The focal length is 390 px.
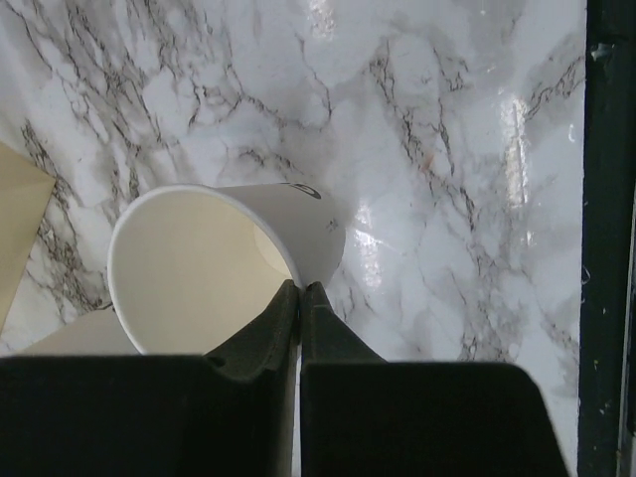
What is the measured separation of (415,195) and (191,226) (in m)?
0.147

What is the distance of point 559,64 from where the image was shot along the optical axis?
0.218m

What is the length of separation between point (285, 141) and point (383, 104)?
6.8cm

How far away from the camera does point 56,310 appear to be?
0.353m

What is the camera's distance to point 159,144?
0.279m

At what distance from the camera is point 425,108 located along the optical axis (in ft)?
0.784

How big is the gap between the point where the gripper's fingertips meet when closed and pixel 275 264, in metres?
0.100

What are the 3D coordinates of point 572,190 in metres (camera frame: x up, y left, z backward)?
(0.033, -0.157, -0.240)

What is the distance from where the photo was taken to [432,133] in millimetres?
243

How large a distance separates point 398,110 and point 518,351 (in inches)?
7.63

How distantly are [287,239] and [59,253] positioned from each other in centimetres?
28.2

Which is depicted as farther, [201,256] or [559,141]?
[559,141]

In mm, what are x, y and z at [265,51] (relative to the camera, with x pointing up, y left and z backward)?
(121, 35, -244)

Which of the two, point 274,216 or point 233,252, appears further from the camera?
point 233,252

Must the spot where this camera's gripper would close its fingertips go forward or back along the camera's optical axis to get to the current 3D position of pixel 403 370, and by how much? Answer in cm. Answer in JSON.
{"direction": "back", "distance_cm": 11.6}

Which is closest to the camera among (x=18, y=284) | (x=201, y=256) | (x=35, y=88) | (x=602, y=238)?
(x=201, y=256)

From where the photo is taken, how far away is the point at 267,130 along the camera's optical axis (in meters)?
0.261

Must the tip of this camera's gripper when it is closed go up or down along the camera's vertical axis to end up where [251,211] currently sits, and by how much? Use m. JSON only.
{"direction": "up", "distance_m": 0.030}

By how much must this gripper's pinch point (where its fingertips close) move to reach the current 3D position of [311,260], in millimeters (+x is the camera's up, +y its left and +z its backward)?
(11, -3, -14)

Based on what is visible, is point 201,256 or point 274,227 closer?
point 274,227

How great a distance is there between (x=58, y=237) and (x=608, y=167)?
1.335 ft

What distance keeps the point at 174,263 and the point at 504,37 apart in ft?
0.714

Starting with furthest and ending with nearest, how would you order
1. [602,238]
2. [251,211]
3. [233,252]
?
[602,238] > [233,252] > [251,211]

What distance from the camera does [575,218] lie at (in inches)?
9.67

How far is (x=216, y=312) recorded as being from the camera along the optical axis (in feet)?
0.647

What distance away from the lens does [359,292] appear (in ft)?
0.955

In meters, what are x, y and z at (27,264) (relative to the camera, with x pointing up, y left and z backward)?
(-0.019, 0.259, -0.340)
